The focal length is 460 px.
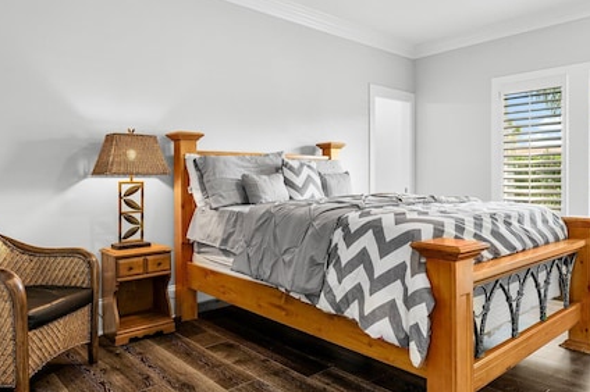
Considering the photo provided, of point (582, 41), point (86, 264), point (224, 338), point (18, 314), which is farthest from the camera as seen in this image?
point (582, 41)

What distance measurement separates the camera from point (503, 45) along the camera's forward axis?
16.4 feet

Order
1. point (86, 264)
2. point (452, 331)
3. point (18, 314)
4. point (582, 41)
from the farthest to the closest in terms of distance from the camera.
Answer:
1. point (582, 41)
2. point (86, 264)
3. point (18, 314)
4. point (452, 331)

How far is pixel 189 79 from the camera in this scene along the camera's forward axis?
3825 mm

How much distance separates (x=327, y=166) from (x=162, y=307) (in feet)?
6.34

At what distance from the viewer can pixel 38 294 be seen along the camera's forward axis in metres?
2.55

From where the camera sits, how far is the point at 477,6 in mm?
4416

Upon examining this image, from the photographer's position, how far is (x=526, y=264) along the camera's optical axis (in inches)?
86.7

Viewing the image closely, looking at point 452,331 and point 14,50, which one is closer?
point 452,331

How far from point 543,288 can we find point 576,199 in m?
2.43

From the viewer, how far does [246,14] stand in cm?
417

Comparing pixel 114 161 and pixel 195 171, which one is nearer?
pixel 114 161

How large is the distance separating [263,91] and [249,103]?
212 mm

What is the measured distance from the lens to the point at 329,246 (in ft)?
7.55

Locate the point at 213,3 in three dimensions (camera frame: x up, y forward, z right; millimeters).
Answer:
(1674, 3950, -700)

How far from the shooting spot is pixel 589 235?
2.78 metres

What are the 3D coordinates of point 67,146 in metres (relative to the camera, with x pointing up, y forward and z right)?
(0.35, 3.23, -1.56)

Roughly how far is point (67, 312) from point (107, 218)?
3.38 ft

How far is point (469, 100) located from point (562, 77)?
1.05 meters

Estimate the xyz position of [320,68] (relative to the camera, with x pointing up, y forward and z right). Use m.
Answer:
(1.35, 4.81, 0.28)

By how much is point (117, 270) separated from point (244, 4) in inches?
101

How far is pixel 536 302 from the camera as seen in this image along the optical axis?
8.29 feet

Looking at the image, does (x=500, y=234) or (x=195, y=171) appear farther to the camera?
(x=195, y=171)
